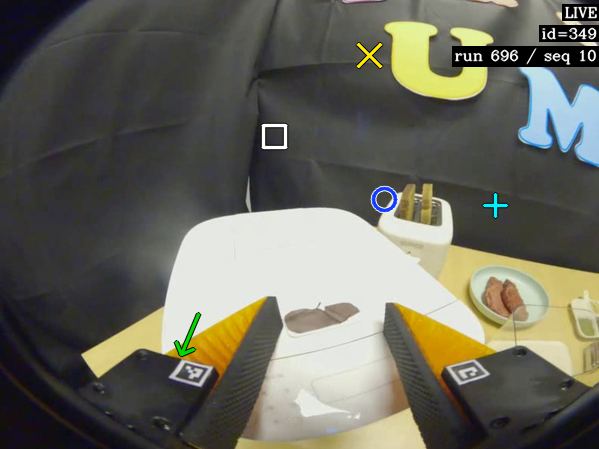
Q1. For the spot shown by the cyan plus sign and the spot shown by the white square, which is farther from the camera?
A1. The spot shown by the white square

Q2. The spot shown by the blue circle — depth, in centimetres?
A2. Roughly 74.0 centimeters

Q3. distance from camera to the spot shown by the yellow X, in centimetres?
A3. Roughly 56.0 centimeters

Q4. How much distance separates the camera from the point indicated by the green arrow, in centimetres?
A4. Roughly 8.7 centimeters

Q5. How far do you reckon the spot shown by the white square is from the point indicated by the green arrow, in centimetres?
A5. Roughly 91.5 centimeters

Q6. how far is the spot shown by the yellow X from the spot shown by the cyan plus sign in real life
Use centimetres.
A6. Roughly 66.1 centimeters

